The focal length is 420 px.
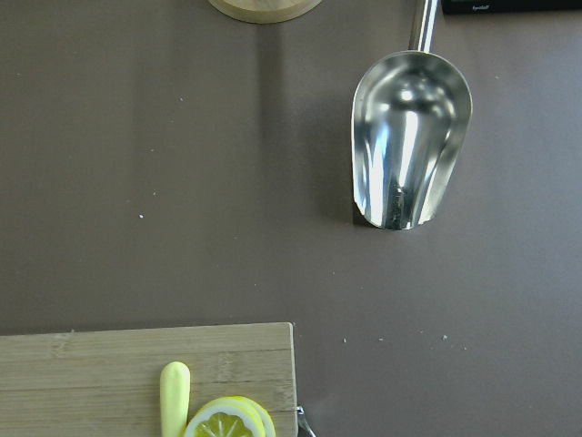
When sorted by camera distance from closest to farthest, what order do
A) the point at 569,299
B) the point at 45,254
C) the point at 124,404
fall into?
the point at 124,404, the point at 569,299, the point at 45,254

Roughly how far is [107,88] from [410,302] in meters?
0.347

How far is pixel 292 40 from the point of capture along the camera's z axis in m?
0.418

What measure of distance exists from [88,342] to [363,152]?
10.69 inches

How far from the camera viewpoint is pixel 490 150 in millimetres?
381

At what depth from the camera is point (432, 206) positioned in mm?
351

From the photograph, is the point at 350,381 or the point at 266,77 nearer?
the point at 350,381

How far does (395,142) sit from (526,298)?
0.169m

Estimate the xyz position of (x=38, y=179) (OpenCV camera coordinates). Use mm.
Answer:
(-235, -35, 390)

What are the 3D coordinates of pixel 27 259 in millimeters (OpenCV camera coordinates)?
(-234, 38, 371)

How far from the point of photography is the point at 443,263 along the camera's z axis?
357mm

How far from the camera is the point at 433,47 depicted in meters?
0.410

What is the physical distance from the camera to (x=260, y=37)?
42.0 centimetres

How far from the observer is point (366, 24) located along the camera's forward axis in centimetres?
42.0

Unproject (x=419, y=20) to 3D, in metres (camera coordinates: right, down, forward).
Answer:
(0.109, -0.169, 0.360)

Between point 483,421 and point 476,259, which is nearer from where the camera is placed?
point 483,421

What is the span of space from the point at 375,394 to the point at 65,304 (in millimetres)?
270

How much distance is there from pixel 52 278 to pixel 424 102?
358 millimetres

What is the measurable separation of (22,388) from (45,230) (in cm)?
13.2

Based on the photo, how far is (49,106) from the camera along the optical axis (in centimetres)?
40.8

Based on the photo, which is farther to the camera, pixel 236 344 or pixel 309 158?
pixel 309 158

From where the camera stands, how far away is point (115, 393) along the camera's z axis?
325 millimetres

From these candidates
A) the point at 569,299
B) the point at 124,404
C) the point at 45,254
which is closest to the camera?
the point at 124,404
